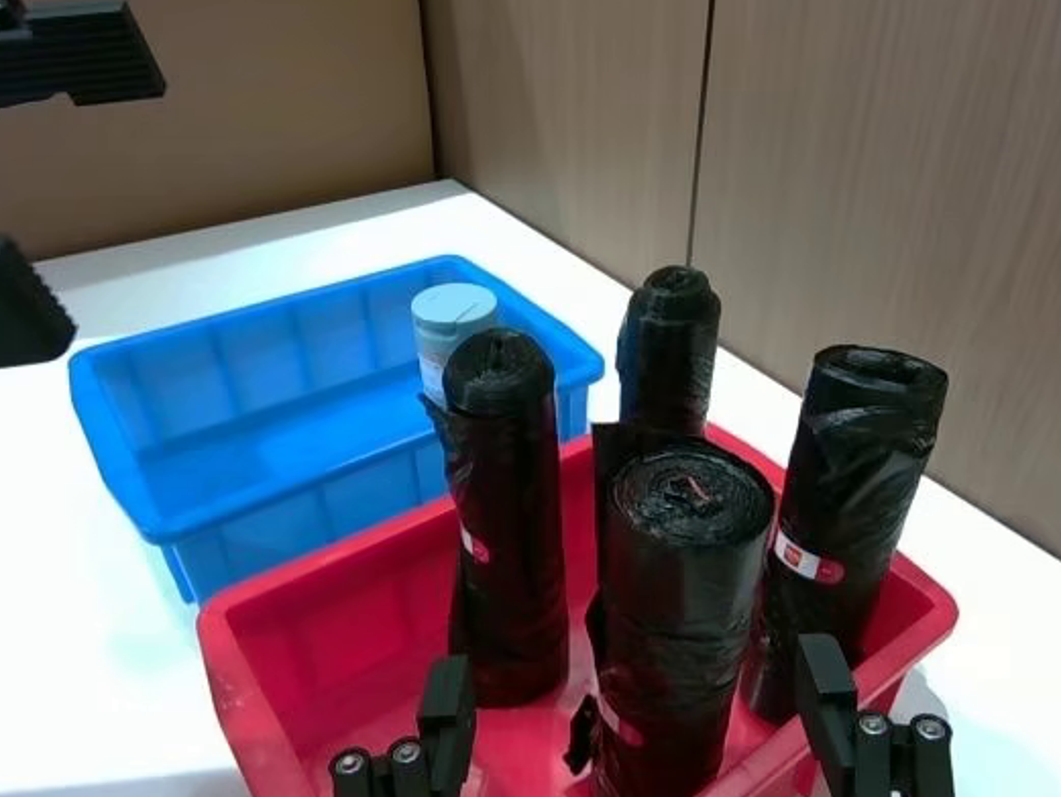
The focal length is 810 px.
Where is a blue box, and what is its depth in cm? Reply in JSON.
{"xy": [259, 433], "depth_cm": 49.4}
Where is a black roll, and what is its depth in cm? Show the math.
Pixel: (671, 321)
Edges: (618, 341), (712, 353)
Span in the image = sqrt((712 - 618)^2 + (353 - 341)^2) = 95 px
True span ≈ 4.0 cm
Distance = focal length * true span / span in the image = 810 * 4.0 / 95 = 34.1 cm
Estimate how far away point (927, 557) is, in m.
0.44
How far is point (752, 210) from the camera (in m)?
0.53
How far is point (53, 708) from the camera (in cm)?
33.9
